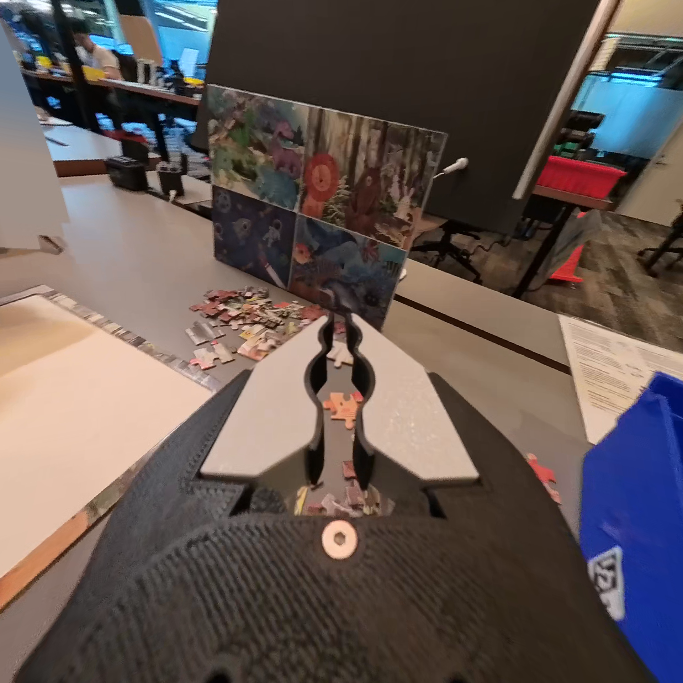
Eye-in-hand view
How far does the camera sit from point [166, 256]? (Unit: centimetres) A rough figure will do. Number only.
45
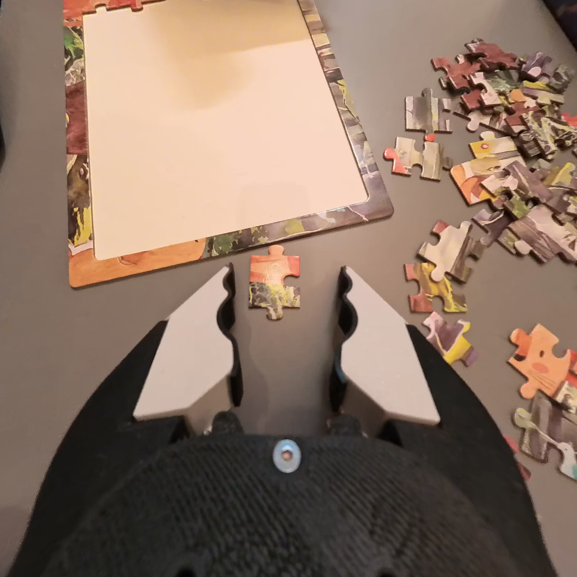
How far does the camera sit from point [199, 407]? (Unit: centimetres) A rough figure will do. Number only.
6
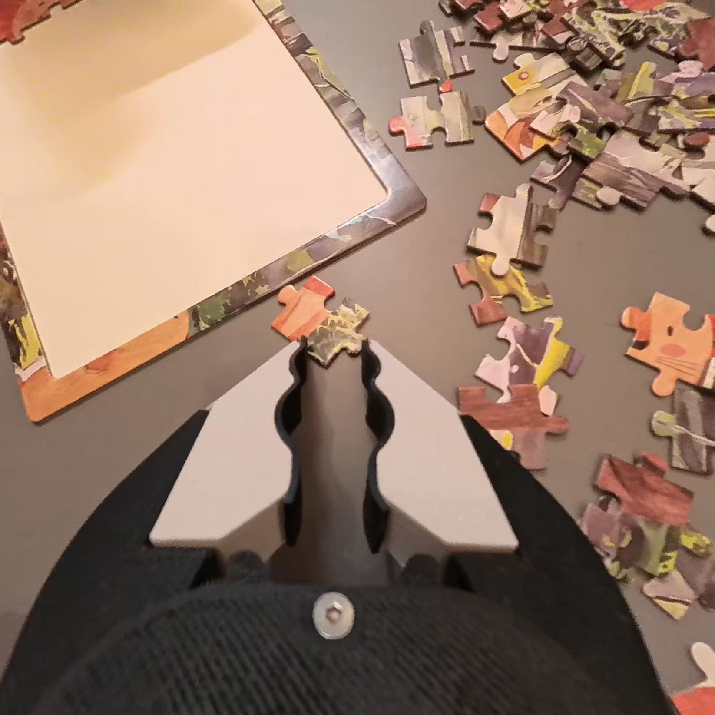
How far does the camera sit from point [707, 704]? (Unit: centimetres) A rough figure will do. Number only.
12
